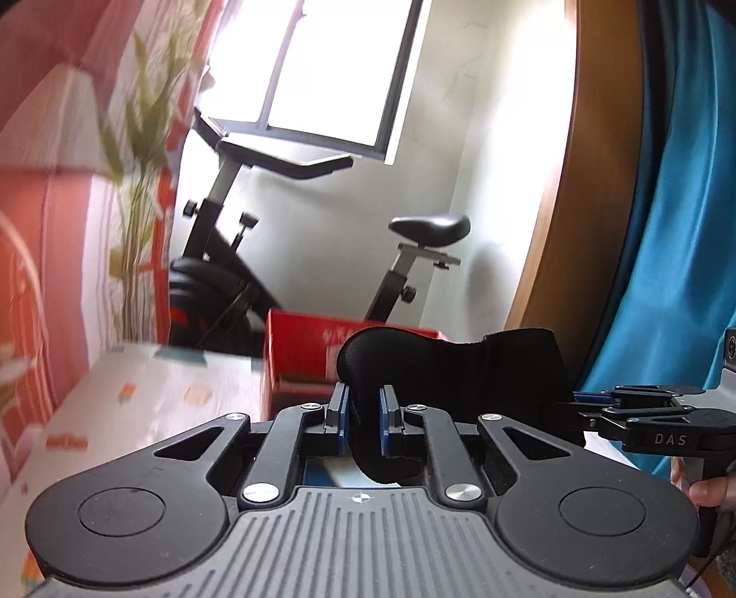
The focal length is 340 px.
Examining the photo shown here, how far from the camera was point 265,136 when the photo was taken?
3.871 feet

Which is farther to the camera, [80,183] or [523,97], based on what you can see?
[523,97]

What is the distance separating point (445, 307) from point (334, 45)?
1.191 m

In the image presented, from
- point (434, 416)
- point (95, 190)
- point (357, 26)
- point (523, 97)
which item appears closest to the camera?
point (434, 416)

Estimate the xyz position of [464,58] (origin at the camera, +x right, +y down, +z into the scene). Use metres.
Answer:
(0.420, -1.035, 1.088)

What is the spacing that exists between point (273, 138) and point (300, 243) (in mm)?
431

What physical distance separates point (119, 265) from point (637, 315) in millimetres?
1002

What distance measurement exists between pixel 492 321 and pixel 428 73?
0.983 metres

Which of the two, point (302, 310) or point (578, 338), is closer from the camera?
point (578, 338)

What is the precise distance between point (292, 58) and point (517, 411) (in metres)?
1.498

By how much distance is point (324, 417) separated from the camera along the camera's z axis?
0.109 metres

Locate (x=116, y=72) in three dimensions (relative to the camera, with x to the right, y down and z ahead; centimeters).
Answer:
(-34.9, -33.7, 29.9)

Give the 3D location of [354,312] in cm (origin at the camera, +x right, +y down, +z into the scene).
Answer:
(-3.3, 0.9, 136.9)

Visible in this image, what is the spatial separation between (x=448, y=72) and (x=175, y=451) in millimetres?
1483

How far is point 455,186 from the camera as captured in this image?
4.170 feet

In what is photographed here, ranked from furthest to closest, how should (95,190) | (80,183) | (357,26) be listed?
(357,26) → (95,190) → (80,183)

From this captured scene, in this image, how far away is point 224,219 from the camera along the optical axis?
3.400ft

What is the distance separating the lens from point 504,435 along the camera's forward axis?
0.082 m

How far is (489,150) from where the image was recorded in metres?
1.048

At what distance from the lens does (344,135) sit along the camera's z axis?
1.294 metres

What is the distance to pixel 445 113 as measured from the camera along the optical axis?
1168mm

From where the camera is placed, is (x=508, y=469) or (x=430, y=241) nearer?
(x=508, y=469)

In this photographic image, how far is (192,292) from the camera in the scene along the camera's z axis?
0.916 m
